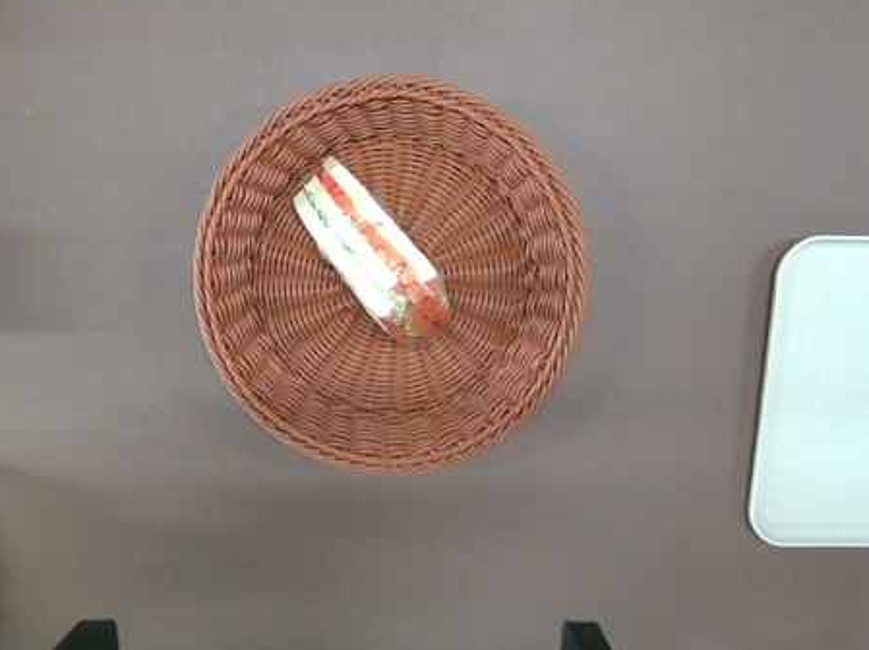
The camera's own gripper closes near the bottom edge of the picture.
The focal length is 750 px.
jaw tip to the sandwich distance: 0.379 meters
